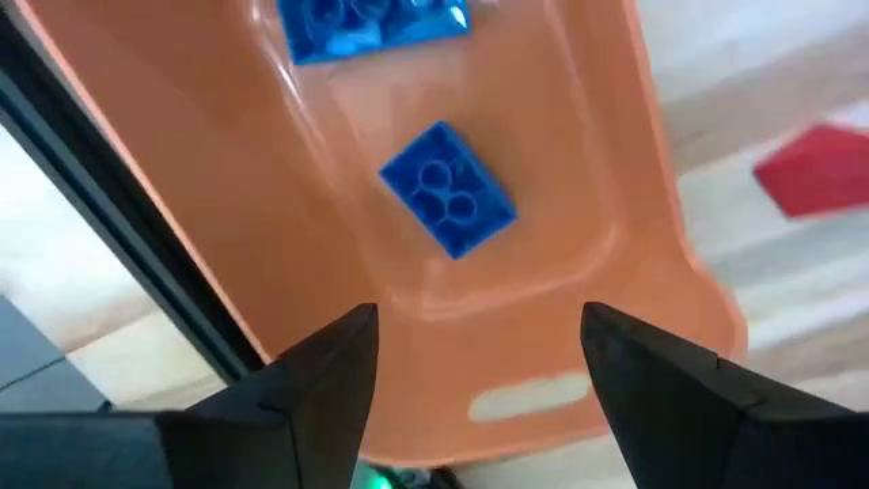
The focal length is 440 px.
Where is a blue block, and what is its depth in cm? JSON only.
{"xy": [436, 175], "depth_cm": 17.6}
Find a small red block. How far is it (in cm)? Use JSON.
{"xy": [812, 177], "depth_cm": 17.6}
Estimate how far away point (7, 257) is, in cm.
23.6
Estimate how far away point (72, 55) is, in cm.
11.3
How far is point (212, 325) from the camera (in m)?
0.230
